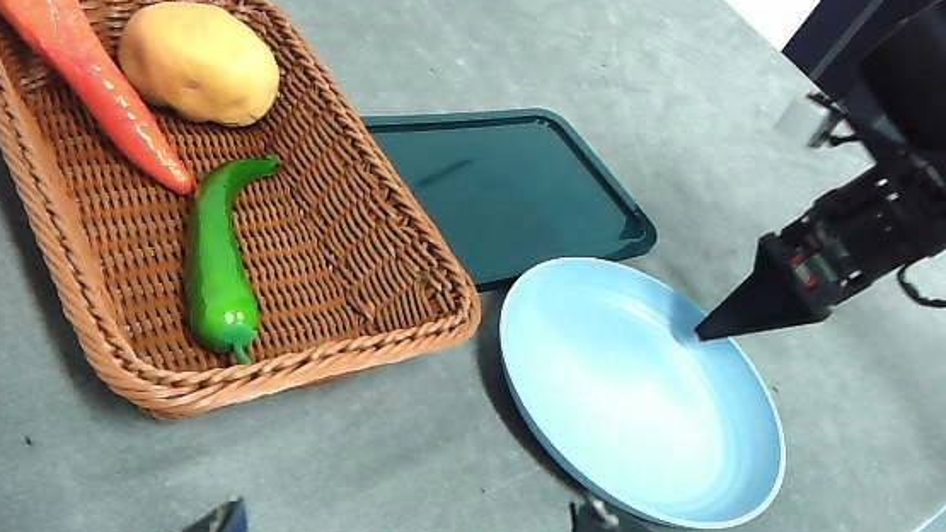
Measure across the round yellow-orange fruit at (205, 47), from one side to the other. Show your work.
Physical size: about 6.5 cm
Edges: (182, 117), (219, 7)
Apparent size = sqrt((219 - 182)^2 + (117 - 7)^2) = 116 px
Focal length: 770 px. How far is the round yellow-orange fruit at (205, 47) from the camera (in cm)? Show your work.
Distance = focal length * physical size / apparent size = 770 * 6.5 / 116 = 43.1 cm
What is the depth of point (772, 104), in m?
0.884
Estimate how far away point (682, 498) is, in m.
0.452
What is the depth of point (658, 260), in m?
0.607
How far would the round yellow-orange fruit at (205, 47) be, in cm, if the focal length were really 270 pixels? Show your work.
Distance = focal length * physical size / apparent size = 270 * 6.5 / 116 = 15.1 cm
